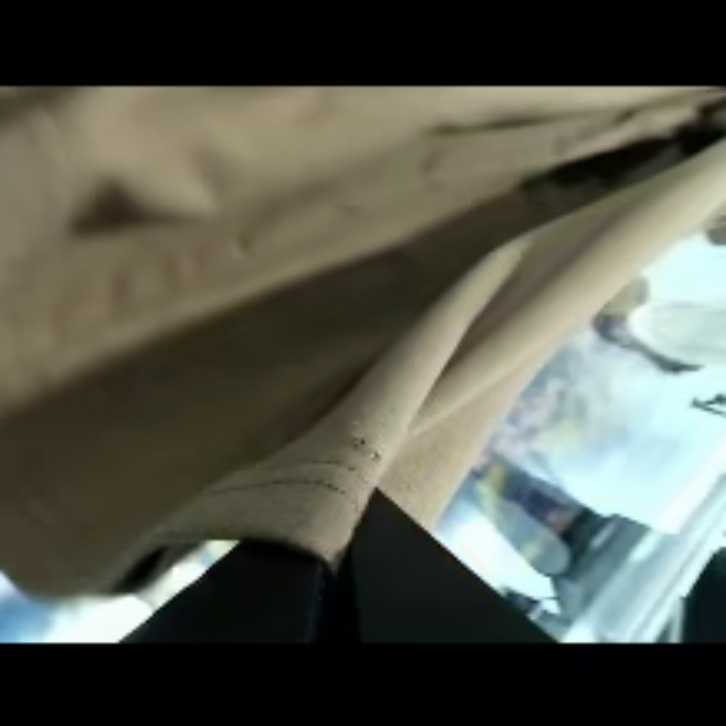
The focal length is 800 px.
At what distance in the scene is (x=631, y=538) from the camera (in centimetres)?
65.5

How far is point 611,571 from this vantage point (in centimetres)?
64.2

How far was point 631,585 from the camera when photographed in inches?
25.86

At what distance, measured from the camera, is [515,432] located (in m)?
0.493

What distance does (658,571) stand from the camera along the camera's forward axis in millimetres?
673
